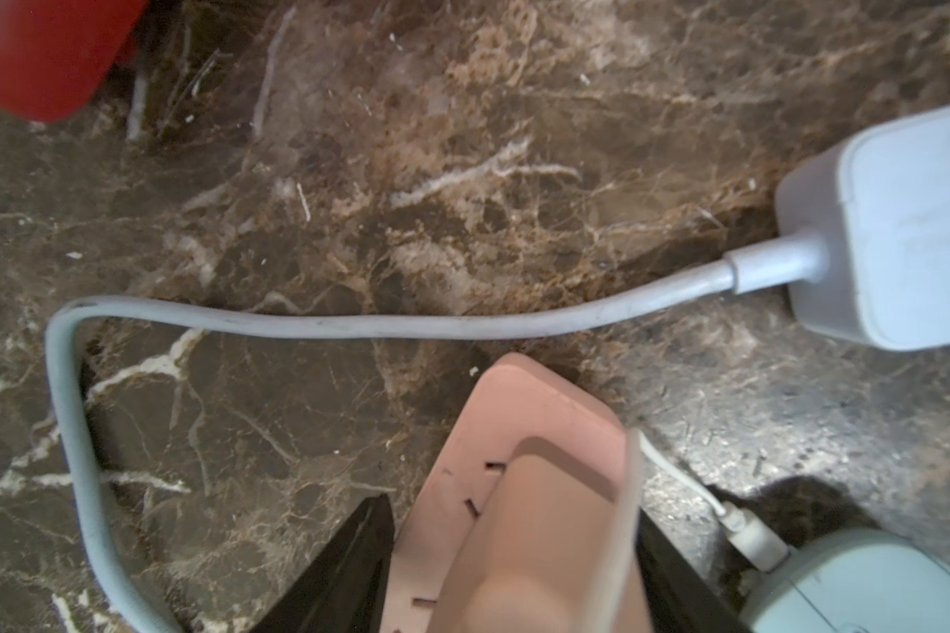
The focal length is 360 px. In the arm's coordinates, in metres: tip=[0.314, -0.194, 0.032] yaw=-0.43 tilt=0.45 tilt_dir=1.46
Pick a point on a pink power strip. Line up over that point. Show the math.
Pink power strip: pixel (522, 428)
Where the gripper would land: (497, 517)
Gap right in the picture ≈ 0.008 m
Gap up in the picture ≈ 0.024 m
Picture right, in the arm's axes = (cos(yaw), sin(yaw)) = (cos(-0.43), sin(-0.43)) = (0.909, -0.417)
Picture up, in the arm's axes = (-sin(yaw), cos(yaw)) = (0.417, 0.909)
Move = gap right · picture right + gap up · picture up = 0.008 · (0.909, -0.417) + 0.024 · (0.417, 0.909) = (0.017, 0.018) m
Target = tip + move = (0.314, -0.194) + (0.017, 0.018) = (0.331, -0.176) m
Length of the move = √(0.017² + 0.018²) = 0.025 m
Lined up before moving (within 0.02 m)? 0.025 ≥ 0.02, so no
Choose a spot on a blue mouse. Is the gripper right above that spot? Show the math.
Blue mouse: pixel (873, 585)
Where the gripper would land: (497, 517)
Gap right in the picture ≈ 0.089 m
Gap up in the picture ≈ -0.010 m
Picture right, in the arm's axes = (cos(yaw), sin(yaw)) = (cos(-0.43), sin(-0.43)) = (0.909, -0.417)
Picture up, in the arm's axes = (-sin(yaw), cos(yaw)) = (0.417, 0.909)
Move = gap right · picture right + gap up · picture up = 0.089 · (0.909, -0.417) + (-0.010) · (0.417, 0.909) = (0.077, -0.046) m
Target = tip + move = (0.314, -0.194) + (0.077, -0.046) = (0.391, -0.240) m
Length of the move = √(0.077² + (-0.046)²) = 0.090 m
Lined up (within 0.02 m)? 0.090 ≥ 0.02, so no
